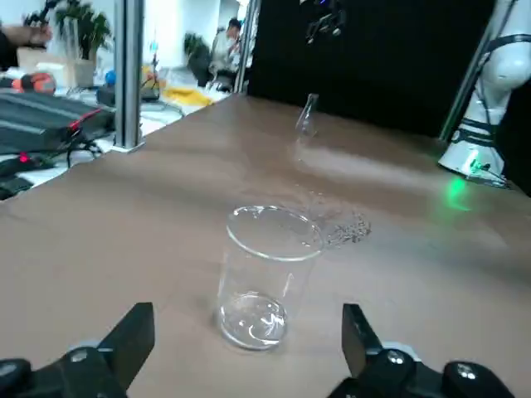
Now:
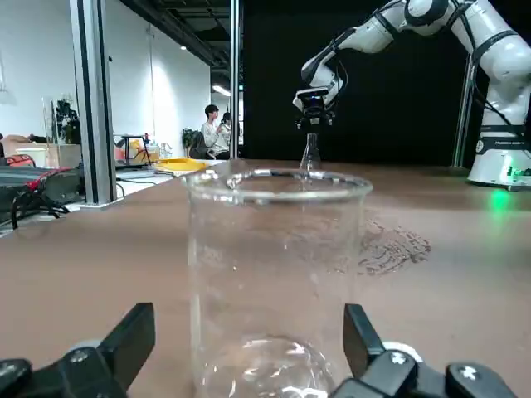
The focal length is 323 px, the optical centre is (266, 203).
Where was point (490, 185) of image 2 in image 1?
[454, 171]
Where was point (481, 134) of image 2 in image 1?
[461, 125]
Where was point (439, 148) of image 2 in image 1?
[431, 118]
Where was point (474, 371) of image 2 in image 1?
on the gripper
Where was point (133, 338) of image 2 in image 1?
on the gripper
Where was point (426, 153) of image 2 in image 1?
[418, 121]
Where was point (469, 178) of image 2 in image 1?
[439, 161]
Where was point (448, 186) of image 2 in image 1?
[418, 167]
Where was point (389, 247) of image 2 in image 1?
[341, 226]
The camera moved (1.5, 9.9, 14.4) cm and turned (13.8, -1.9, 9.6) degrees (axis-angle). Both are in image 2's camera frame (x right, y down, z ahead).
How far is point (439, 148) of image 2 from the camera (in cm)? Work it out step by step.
Match in image 1: (431, 118)
Lens distortion: small
Without the rotation = (431, 118) rotated by (-13.8, 1.9, -9.6) degrees = (428, 170)
Parallax in y = 170 - 148 = 22 px
Pixels from centre = 170 - 203 = -33 px
Depth = (focal length · move down - pixels from centre · move ahead) / parallax = (323 · 9.9 - (-33) · 14.4) / 22 = (3197.7 - (-475.2)) / 22 = 3672.9 / 22 = 167.0 cm
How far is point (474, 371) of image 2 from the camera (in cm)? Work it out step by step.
Match in image 1: it moves with the camera, so can't triangulate
Estimated depth ≈ 8.8 cm
